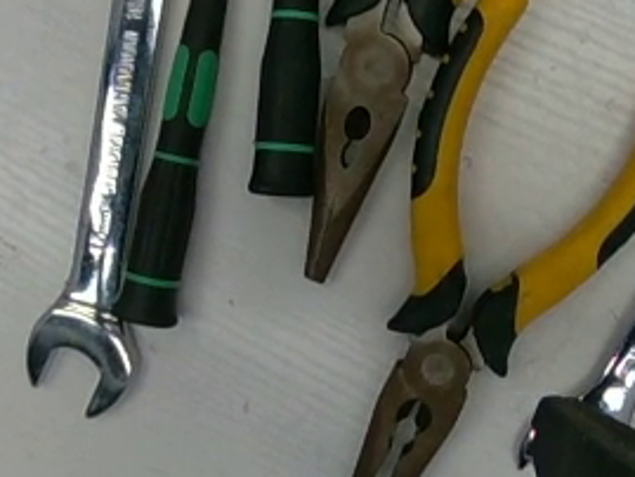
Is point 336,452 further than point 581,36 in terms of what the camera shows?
Yes

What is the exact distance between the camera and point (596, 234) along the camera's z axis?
0.245 metres

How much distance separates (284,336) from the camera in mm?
272

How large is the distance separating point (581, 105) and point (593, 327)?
0.061 meters

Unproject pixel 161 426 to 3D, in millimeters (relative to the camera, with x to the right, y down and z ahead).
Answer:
(-48, 58, 281)

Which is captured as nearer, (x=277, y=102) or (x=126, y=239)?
(x=277, y=102)

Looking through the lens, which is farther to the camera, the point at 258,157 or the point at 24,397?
the point at 24,397

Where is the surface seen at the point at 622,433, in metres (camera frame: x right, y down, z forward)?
(0.040, 0.026, 0.124)

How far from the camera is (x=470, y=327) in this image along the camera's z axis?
0.841 feet

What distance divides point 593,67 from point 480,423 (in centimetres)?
10.3

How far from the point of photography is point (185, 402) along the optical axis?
0.914ft

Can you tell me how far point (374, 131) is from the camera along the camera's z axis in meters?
0.251

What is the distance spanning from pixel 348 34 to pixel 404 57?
16 millimetres

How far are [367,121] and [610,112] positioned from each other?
0.212ft

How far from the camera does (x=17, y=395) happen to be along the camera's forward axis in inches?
11.22

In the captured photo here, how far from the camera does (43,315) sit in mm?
277

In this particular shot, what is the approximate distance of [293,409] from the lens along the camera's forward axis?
0.901ft

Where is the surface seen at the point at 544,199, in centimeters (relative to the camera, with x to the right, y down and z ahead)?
(6.2, -1.0, 25.8)

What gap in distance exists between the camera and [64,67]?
27.0cm

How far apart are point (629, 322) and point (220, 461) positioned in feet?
0.410

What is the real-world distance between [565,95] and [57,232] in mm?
151
